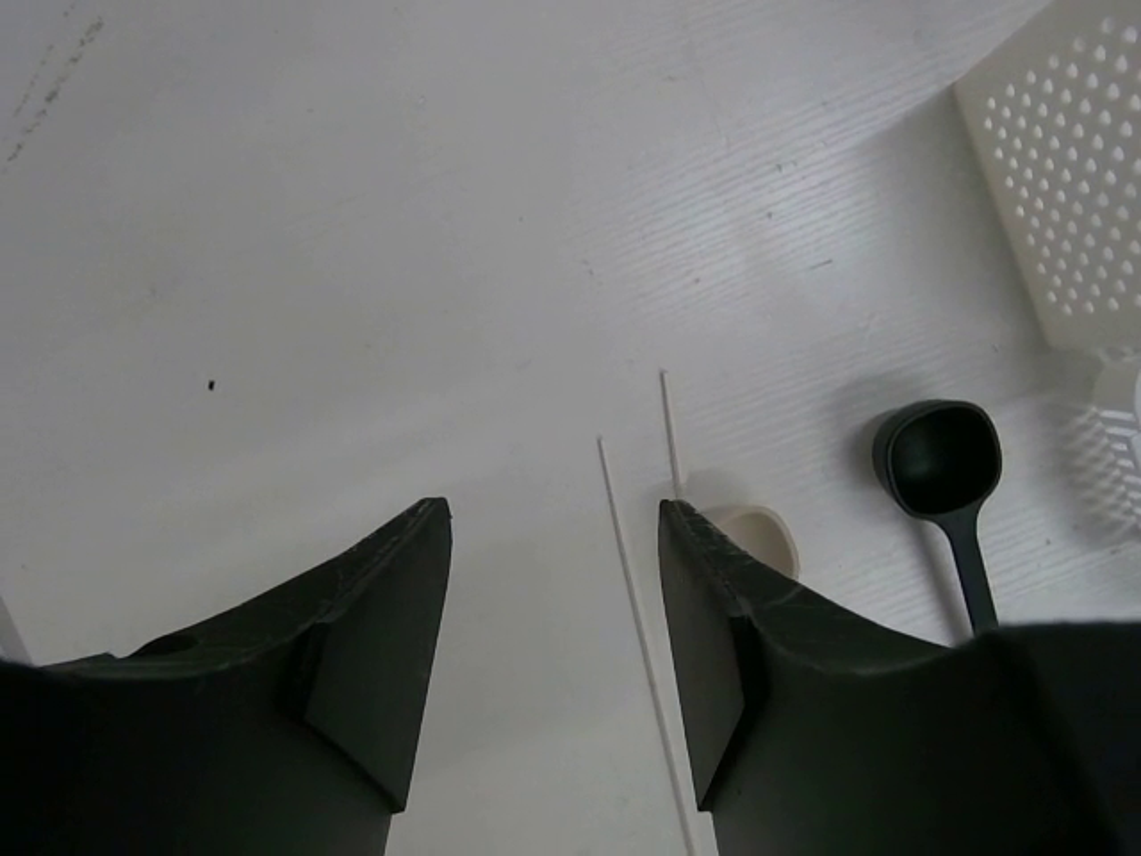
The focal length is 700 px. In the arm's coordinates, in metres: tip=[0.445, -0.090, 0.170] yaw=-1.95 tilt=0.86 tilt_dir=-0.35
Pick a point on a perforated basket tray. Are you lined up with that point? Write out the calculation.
Perforated basket tray: pixel (1052, 106)
Where the gripper would land if lowered vertically: (576, 463)
Offset right in the image ≈ 0.165 m
Offset up in the image ≈ 0.124 m
Image right, in the arm's axes = (cos(yaw), sin(yaw)) = (cos(-1.95), sin(-1.95)) = (-0.370, -0.929)
Image up, in the arm's axes = (-sin(yaw), cos(yaw)) = (0.929, -0.370)
Move = offset right × image right + offset up × image up = 0.165 × (-0.370, -0.929) + 0.124 × (0.929, -0.370) = (0.054, -0.199) m
Target = tip + move = (0.445, -0.090) + (0.054, -0.199) = (0.499, -0.289) m
Distance to move = √(0.054² + (-0.199)²) = 0.206 m
Lined up (within 0.02 m)? 0.206 ≥ 0.02, so no
